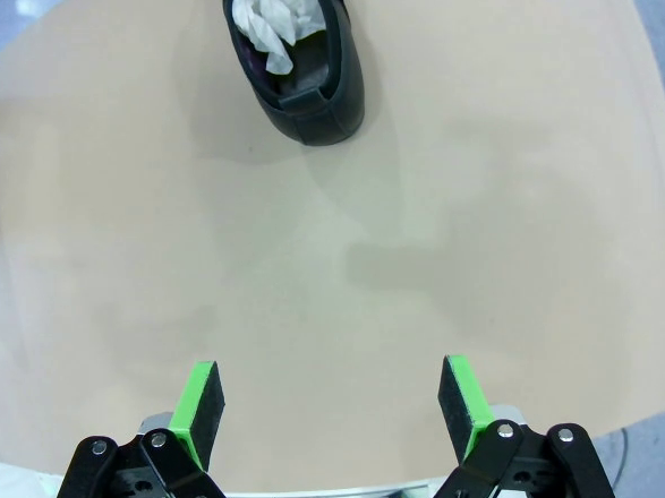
### Calculate the distance from the lone shoe at 299,73 to the table at 472,231.
A) 0.081 metres B) 0.177 metres
B

### What is the distance between the camera and the table at 472,231?
A) 1.940 metres B) 0.312 metres C) 1.055 metres D) 0.573 metres
B

### Length of the straight line joining the surface at 440,152 and the surface at 16,128?
A) 0.119 metres B) 0.468 metres C) 0.188 metres D) 0.297 metres
B

